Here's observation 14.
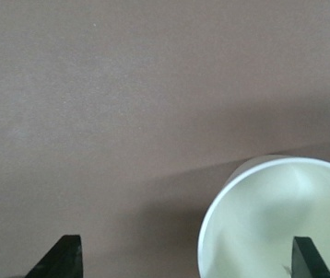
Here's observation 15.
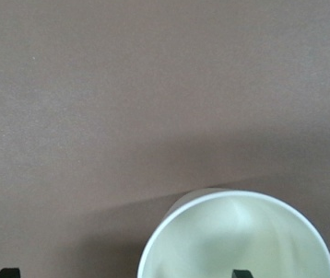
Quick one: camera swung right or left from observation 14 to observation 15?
right

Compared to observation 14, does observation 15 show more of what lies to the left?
no

